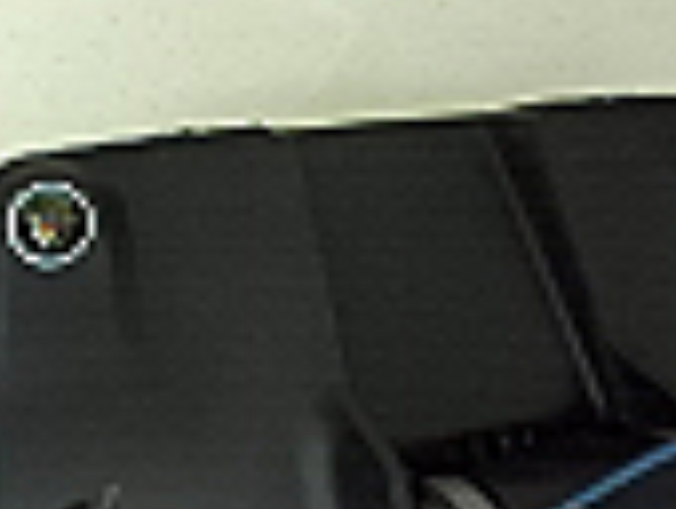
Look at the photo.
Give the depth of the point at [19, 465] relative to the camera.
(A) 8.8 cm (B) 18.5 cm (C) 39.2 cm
C

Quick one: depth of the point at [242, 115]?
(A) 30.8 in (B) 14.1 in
A

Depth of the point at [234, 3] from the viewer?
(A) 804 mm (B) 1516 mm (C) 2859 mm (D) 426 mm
A

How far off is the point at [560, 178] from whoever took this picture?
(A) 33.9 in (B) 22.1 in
B

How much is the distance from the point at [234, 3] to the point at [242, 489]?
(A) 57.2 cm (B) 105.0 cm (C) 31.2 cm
A

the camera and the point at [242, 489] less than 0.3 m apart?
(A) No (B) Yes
A

